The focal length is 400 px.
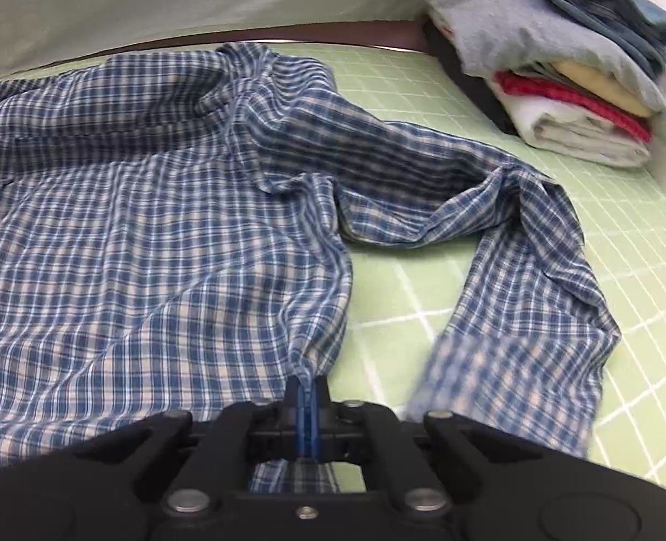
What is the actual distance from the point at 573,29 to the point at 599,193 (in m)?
0.167

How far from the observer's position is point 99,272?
188mm

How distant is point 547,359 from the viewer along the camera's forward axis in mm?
188

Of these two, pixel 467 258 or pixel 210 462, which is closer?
pixel 210 462

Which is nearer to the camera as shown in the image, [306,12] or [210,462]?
[210,462]

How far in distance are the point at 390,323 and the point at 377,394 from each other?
0.128 feet

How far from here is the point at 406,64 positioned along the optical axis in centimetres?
46.5

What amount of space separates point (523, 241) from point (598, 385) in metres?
0.107

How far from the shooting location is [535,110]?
1.093 ft

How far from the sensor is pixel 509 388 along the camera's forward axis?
175 mm

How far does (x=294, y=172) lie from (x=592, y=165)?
0.345 meters

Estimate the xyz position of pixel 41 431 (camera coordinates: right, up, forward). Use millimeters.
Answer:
(-120, -66, 126)

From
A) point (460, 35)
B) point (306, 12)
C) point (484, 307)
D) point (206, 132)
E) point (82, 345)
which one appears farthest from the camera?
point (306, 12)

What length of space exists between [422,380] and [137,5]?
548 millimetres

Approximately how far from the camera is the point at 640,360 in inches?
7.99

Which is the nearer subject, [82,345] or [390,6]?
[82,345]

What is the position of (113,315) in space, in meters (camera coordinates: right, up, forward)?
(-0.104, -0.021, 0.173)

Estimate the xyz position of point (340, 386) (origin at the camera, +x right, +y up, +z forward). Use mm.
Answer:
(3, -50, 172)

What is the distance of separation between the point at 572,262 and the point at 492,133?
18.7cm

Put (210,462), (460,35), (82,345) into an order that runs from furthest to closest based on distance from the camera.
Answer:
1. (460,35)
2. (82,345)
3. (210,462)

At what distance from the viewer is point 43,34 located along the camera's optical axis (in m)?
0.375

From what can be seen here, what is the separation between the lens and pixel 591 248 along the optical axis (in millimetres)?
268

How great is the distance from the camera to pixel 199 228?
0.217 metres
